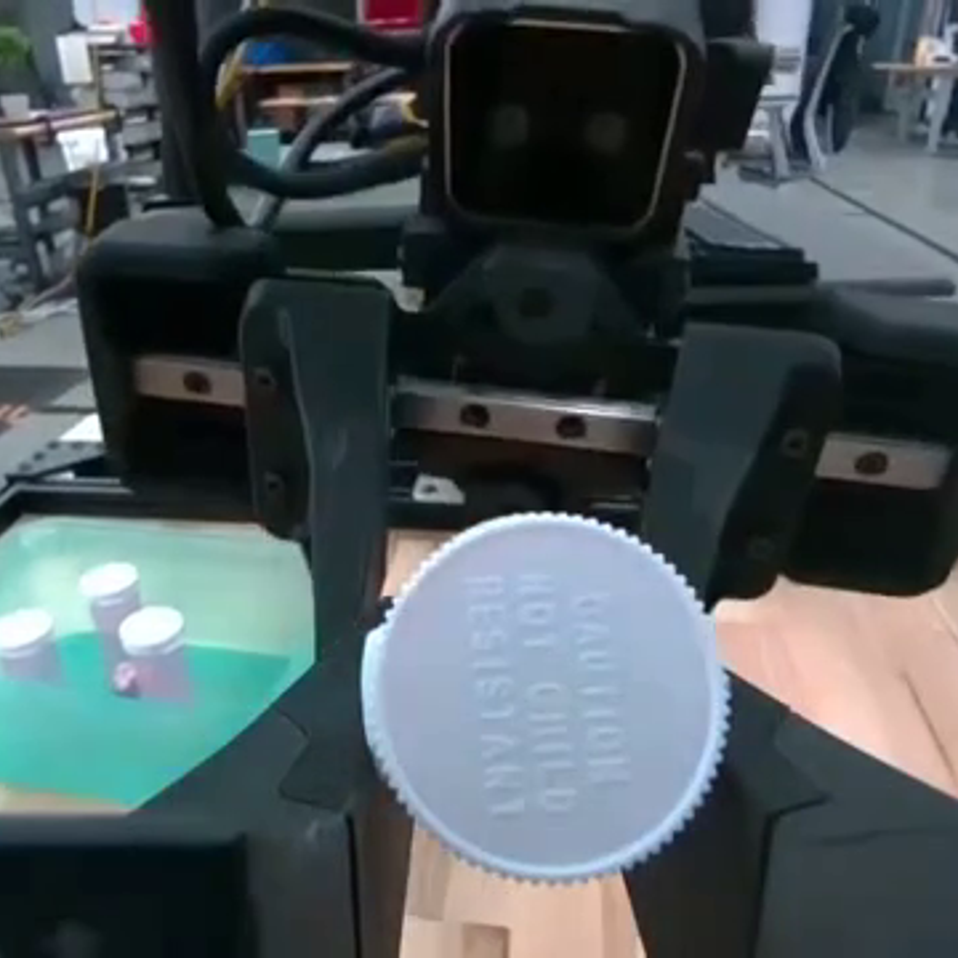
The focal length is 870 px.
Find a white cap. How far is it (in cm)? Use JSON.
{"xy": [549, 698], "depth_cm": 6.3}
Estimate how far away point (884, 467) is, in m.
0.172
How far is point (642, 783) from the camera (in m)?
0.062
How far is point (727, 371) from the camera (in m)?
0.154
